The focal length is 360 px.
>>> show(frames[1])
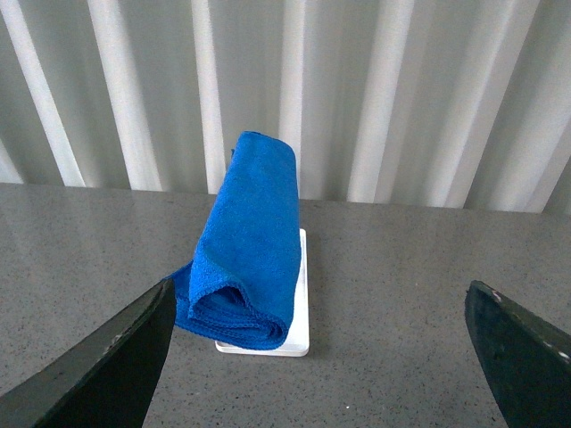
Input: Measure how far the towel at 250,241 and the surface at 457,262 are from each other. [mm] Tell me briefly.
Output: Straight line: 385 mm.
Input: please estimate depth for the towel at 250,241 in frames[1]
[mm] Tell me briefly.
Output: 333 mm from the camera.
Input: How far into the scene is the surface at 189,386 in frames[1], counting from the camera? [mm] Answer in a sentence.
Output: The camera is 366 mm from the surface at 189,386 in frames[1].
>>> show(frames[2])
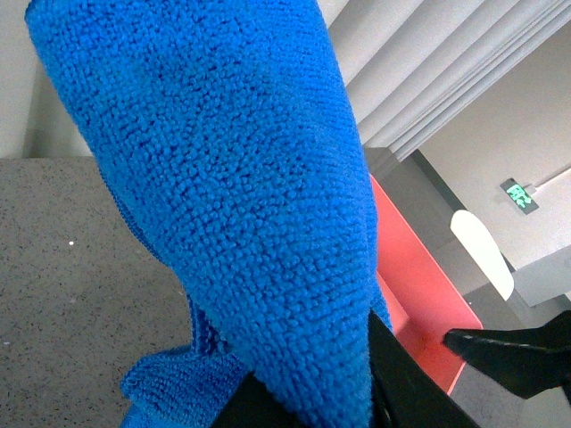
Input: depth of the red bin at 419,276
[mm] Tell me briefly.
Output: About 605 mm from the camera.
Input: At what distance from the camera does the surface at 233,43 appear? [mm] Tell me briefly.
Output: Depth: 79 mm.
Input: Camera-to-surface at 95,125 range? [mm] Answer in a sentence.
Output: Its depth is about 72 mm.
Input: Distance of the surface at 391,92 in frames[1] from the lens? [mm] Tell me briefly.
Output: Close to 585 mm.
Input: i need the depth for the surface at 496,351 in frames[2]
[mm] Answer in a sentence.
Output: The depth is 215 mm.
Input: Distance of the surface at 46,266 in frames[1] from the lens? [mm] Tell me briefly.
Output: Somewhere near 519 mm.
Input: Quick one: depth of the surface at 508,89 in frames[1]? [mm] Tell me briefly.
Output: Depth: 611 mm.
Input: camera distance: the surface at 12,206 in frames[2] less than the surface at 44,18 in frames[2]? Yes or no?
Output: No
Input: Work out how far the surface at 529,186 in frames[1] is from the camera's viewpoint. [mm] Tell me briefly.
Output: Roughly 674 mm.
